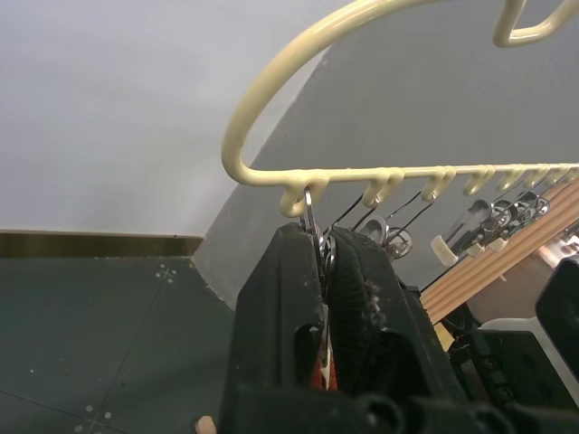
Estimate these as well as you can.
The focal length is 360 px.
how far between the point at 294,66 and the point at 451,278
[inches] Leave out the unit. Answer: 26.0
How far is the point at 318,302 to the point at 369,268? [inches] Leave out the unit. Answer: 0.6
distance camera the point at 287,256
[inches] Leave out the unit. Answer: 3.0
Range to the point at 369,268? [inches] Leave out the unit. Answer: 3.0
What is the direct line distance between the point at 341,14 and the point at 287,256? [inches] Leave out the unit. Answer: 2.2
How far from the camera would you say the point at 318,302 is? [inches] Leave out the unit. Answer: 2.6
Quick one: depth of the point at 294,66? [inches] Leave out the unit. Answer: 3.3
